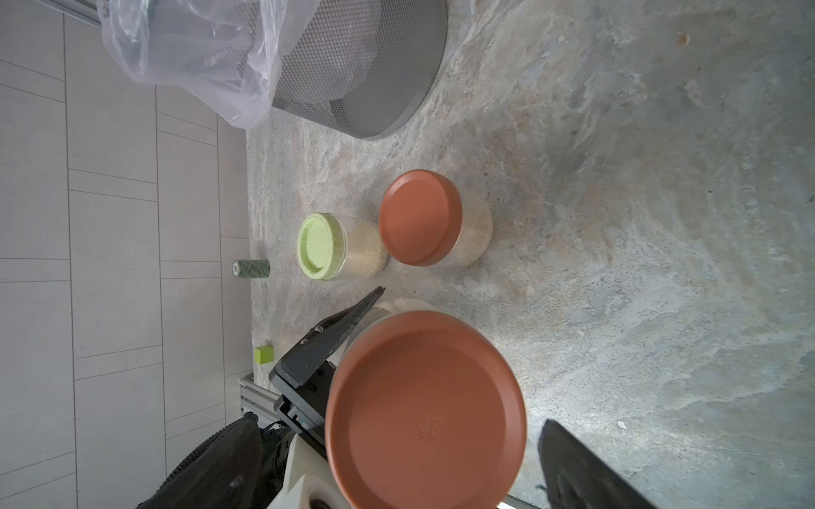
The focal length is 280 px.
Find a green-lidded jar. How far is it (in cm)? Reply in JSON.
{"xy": [341, 250], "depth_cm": 35.3}
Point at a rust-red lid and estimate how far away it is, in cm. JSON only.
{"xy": [425, 416], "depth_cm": 11.3}
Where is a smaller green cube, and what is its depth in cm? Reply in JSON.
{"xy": [264, 352], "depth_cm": 64.5}
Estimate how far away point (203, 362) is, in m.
0.70
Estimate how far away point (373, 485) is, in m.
0.11
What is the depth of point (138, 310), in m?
0.61
